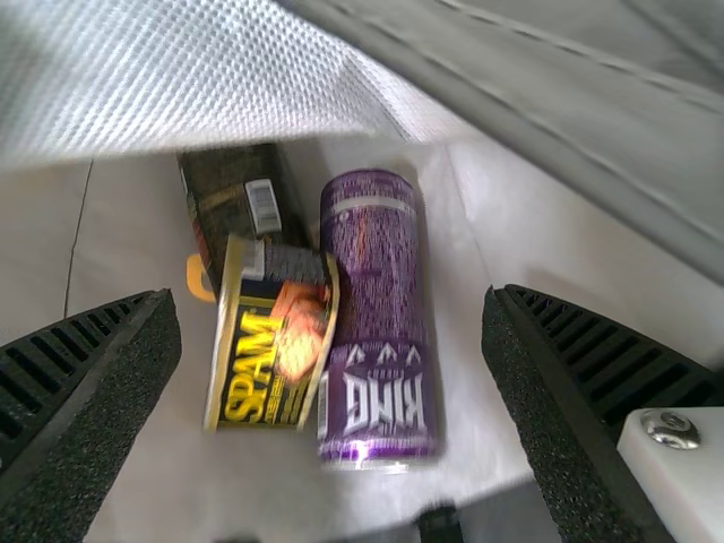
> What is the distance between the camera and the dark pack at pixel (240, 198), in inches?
10.0
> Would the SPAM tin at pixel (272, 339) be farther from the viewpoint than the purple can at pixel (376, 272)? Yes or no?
no
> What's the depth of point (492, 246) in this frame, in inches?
10.8
